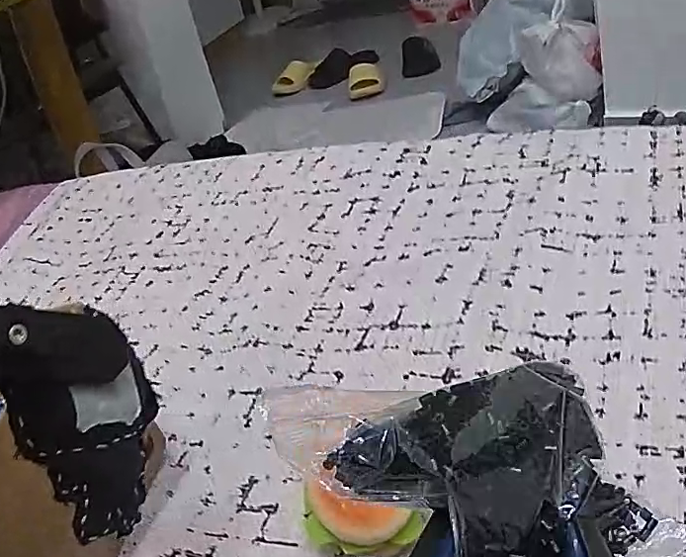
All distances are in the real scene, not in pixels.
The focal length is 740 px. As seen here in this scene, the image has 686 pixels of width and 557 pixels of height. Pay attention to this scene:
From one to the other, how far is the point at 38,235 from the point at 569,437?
73.5 cm

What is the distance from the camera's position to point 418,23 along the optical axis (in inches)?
103.06

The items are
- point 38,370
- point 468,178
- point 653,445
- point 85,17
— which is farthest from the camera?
point 85,17

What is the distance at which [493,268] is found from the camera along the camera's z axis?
0.466 m

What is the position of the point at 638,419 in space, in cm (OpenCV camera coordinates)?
(14.2, 6.8, 33.3)

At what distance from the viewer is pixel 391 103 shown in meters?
2.019

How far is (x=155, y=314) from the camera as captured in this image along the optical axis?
546 mm

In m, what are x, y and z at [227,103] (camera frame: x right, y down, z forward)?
(-0.402, -0.585, 2.426)

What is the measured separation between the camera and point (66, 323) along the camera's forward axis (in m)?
0.195

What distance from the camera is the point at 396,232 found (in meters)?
0.546

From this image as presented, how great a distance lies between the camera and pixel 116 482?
0.202 m

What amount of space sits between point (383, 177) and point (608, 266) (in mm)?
238

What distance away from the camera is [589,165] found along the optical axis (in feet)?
1.759

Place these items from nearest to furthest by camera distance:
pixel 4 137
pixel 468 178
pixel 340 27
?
pixel 468 178 → pixel 4 137 → pixel 340 27

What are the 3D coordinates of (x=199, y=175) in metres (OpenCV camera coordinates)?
(-0.150, -0.106, 0.747)

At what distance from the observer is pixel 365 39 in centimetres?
264.7

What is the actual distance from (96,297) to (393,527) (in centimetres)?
39.6

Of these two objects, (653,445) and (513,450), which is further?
(653,445)

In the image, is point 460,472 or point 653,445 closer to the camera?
point 460,472

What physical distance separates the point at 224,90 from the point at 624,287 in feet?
7.636

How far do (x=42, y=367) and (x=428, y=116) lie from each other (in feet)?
5.806

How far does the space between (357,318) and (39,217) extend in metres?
0.512

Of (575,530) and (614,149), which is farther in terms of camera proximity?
(614,149)
